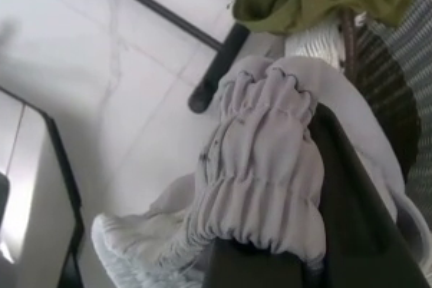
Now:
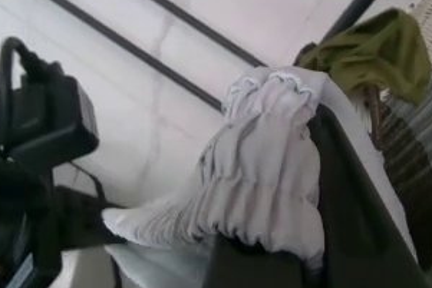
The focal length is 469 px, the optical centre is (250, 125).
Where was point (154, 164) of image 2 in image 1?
[115, 89]
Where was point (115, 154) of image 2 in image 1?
[69, 80]
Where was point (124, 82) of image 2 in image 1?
out of view
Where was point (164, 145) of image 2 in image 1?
[124, 69]
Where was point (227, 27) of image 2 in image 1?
out of view
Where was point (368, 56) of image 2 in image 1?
out of view
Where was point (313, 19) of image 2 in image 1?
out of view
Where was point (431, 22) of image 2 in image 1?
out of view
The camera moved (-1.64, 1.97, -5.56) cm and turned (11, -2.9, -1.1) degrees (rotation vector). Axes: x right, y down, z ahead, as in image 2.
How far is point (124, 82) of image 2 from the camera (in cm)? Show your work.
Same point in image 1: out of view, so can't triangulate
Estimated depth ≈ 98.6 cm
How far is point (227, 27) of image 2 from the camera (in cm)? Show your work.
Same point in image 1: out of view, so can't triangulate
Estimated depth ≈ 110.7 cm
